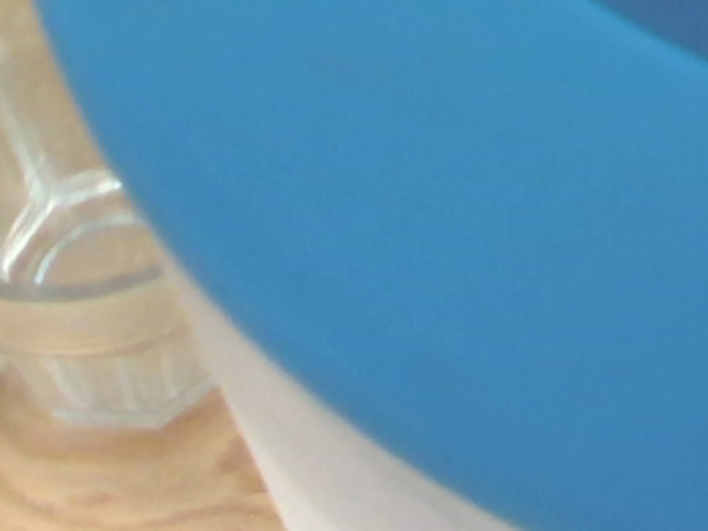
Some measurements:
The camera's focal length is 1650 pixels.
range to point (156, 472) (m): 0.363
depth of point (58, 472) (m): 0.362
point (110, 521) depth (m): 0.360
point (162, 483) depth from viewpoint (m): 0.363
